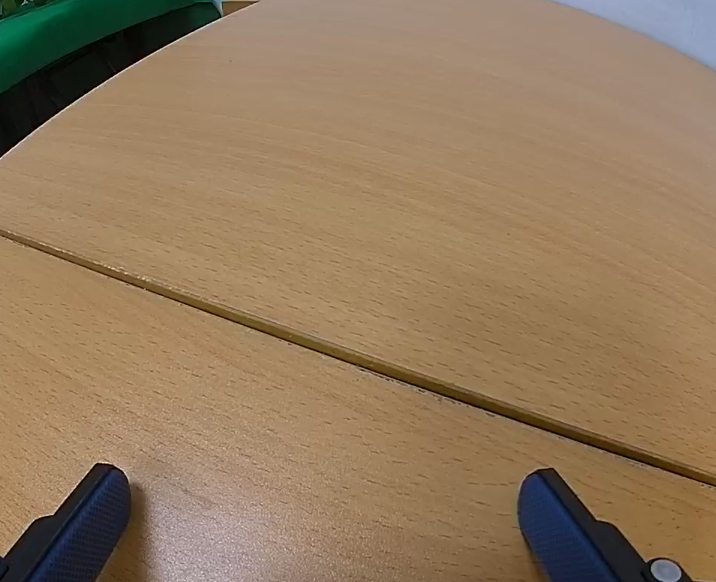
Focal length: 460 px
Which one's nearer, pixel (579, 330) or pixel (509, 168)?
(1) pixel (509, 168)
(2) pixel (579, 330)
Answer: 2
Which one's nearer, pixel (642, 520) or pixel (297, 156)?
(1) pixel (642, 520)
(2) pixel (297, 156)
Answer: 1
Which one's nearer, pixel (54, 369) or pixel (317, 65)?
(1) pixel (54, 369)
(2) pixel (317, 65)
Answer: 1
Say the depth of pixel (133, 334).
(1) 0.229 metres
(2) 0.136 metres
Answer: 2
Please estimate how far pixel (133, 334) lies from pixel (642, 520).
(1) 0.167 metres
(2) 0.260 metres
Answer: 1
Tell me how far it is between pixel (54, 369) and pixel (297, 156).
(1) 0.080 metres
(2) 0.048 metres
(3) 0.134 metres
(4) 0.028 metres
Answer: 3
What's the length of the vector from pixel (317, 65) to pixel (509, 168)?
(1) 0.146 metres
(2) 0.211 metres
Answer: 1
